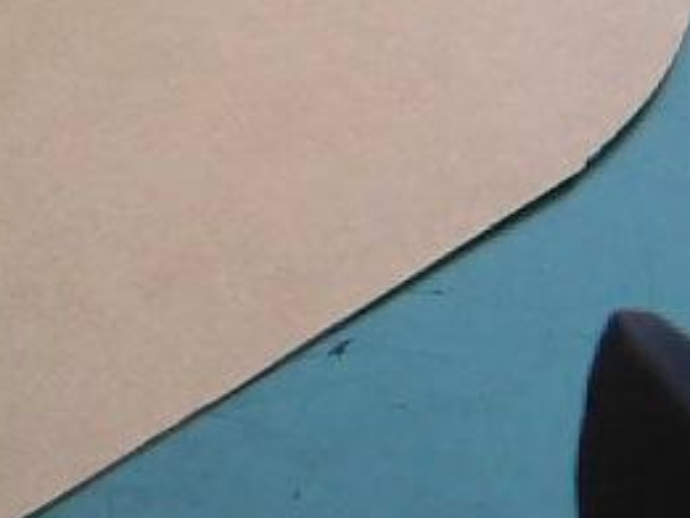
- Please determine how far apart the surface at (239,392) and the surface at (474,88) are.
Options: 4.9 cm | 9.6 cm
- 9.6 cm
- Please determine how far apart the surface at (99,408) and the surface at (273,6) are.
Options: 11.2 cm | 18.3 cm
- 11.2 cm
- Please determine how far apart the surface at (56,447) and the surface at (257,358) are.
Options: 2.1 cm | 4.3 cm
- 4.3 cm
- How far away from the viewer does the surface at (540,101) sit?
Options: 7.7 cm | 31.2 cm | 63.0 cm | 15.5 cm
- 31.2 cm
- i need the depth for the surface at (474,88)
Options: 6.7 cm | 18.7 cm | 11.2 cm | 31.2 cm
- 31.2 cm
